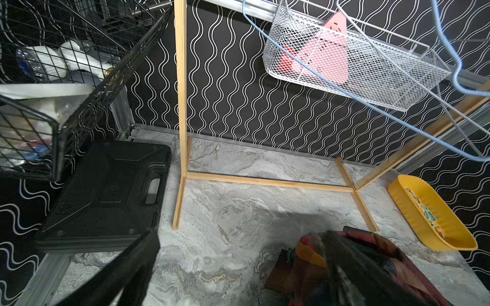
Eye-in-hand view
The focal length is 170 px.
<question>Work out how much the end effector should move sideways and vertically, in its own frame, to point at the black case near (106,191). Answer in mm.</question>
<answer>Left: 280 mm, down: 153 mm</answer>
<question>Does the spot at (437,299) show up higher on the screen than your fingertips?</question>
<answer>No</answer>
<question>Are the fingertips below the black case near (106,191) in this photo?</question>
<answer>Yes</answer>
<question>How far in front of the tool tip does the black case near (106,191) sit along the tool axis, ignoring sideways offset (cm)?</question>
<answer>21.4 cm</answer>
